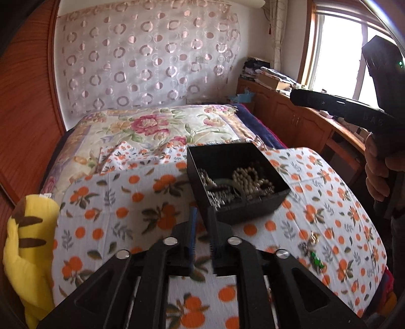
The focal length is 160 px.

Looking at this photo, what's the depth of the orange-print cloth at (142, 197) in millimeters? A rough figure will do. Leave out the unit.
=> 240
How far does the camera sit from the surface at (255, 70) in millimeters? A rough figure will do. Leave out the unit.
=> 1662
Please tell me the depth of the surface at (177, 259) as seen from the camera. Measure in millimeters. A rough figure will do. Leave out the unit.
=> 67
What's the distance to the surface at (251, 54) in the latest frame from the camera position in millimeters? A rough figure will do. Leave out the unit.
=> 1696
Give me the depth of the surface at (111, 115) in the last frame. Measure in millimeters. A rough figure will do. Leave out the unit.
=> 1029
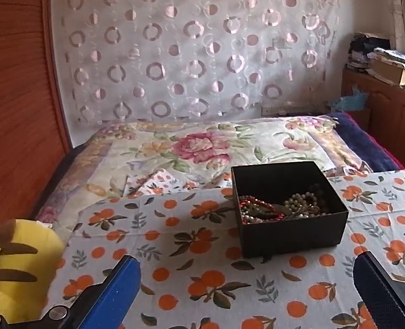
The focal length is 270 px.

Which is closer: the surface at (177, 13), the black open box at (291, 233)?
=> black open box at (291, 233)
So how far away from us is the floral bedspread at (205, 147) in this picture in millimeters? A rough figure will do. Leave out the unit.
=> 1226
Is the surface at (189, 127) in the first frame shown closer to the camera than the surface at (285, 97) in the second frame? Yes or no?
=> yes
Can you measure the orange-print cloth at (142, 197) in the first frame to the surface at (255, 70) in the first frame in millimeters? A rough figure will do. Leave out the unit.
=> 2147
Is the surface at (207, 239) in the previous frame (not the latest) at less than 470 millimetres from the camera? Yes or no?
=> yes
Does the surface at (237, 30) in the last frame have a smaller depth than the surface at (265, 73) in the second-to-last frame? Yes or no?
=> no
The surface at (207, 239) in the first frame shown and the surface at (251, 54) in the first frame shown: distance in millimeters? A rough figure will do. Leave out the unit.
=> 2453
